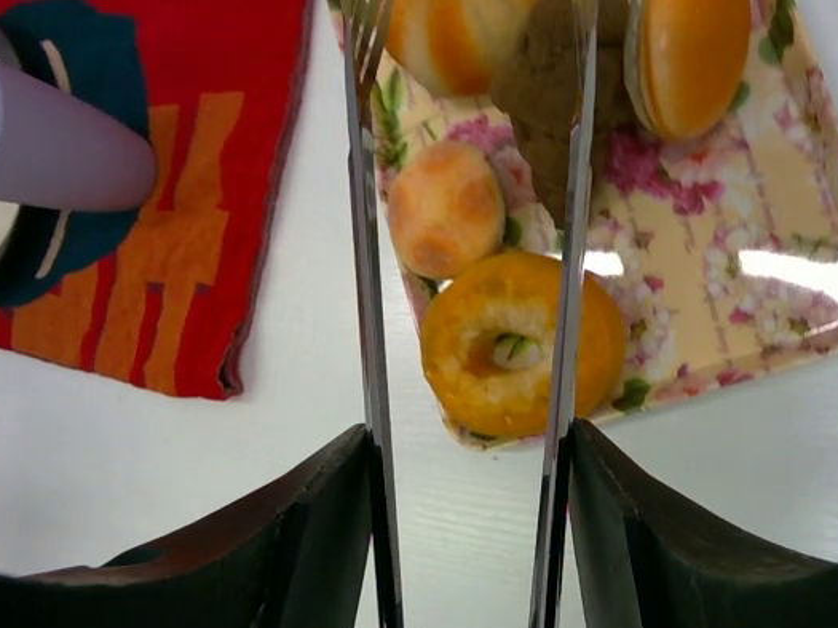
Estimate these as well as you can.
### Distance from the jaw tips to the red cloth at (157, 317) along the approach axis?
The red cloth at (157, 317): 8.1 inches.

### How far does the hand have to reach forward to get level with the plate at (738, 250)?
5.1 inches in the pointing direction.

### Measured only along the gripper's pointing direction, how far away from the fingertips is the bread at (688, 32)?
That'd be 6.4 inches.

### Tell me whether the red cloth at (157, 317) sits left of the fingers. (yes/no)
yes

### To grab the plate at (738, 250), do I steer left or right?
Hmm, right.

